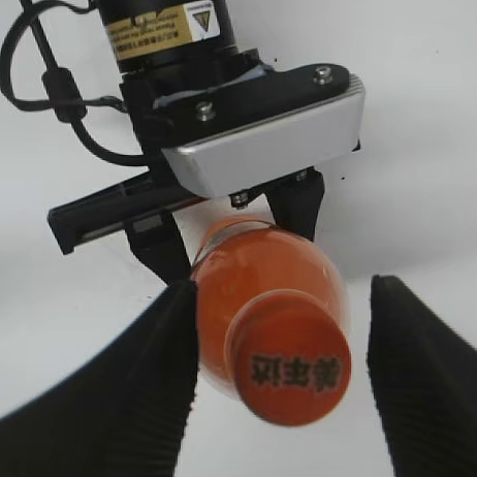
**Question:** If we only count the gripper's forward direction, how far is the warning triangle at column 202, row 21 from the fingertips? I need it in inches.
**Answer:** 5.1 in

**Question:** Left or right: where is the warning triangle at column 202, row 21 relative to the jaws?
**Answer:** Left

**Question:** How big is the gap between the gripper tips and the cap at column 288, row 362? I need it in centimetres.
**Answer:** 1.0 cm

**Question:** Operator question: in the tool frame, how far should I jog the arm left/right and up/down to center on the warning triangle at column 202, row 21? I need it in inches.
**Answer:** Left 1.3 in, then up 2.3 in

